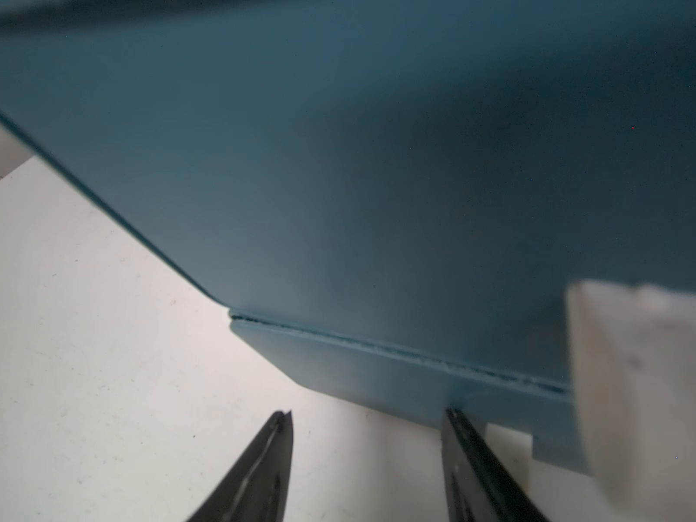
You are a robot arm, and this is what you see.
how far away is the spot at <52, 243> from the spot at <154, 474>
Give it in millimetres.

239 mm

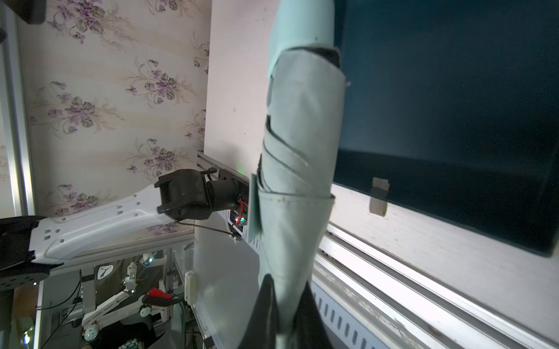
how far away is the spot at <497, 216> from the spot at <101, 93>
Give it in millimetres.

752 mm

